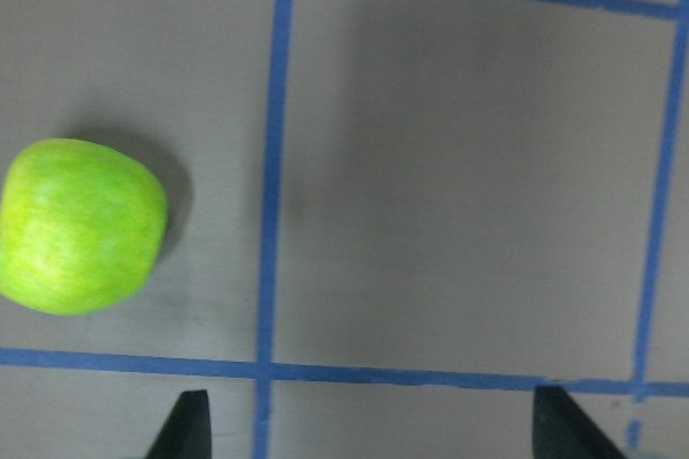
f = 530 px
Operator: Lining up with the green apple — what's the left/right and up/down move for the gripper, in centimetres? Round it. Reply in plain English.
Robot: The offset is 12 cm left and 4 cm up.
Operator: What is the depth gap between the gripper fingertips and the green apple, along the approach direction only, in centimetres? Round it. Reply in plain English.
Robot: Approx. 7 cm.
